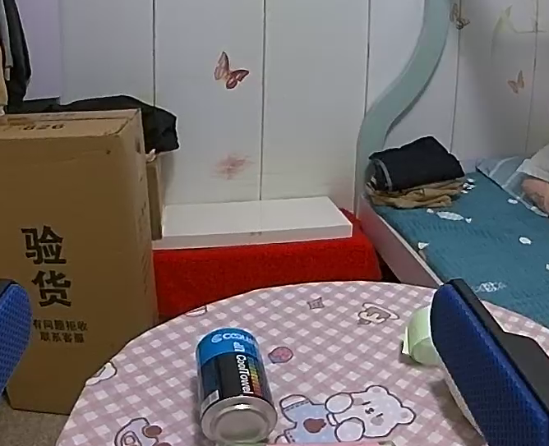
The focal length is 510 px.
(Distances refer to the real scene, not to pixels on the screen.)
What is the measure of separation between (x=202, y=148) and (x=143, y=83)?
32.7 centimetres

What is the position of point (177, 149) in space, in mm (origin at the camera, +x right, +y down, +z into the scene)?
(-338, -252, 1716)

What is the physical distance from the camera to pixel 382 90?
1.886 metres

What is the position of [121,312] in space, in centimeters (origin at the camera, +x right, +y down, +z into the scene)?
(-38.7, 23.8, 124.5)

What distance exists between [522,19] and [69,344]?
6.866 feet

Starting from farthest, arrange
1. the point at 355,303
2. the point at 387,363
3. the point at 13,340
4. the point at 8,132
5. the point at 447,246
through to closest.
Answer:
1. the point at 447,246
2. the point at 8,132
3. the point at 355,303
4. the point at 387,363
5. the point at 13,340

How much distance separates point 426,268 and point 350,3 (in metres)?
1.008

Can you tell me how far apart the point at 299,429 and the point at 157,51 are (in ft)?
5.059

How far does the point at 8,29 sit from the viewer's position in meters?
1.355

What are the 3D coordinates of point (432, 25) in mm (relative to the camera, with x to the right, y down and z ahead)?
(631, -744, 1789)

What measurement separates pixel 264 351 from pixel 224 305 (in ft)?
0.371

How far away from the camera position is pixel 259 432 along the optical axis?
0.414 metres

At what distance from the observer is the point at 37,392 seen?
130.6 cm

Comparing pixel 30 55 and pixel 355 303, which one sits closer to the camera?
pixel 355 303

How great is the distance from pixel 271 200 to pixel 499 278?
3.129 ft

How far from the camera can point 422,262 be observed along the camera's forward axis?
1.450 meters

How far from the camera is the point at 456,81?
1912mm

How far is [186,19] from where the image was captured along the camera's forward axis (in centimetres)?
166.6

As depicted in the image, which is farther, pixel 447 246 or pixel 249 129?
pixel 249 129

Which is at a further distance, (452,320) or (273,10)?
(273,10)

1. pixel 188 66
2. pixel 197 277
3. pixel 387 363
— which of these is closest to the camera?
pixel 387 363

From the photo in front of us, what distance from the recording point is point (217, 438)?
0.411 meters

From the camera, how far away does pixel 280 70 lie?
179.4cm
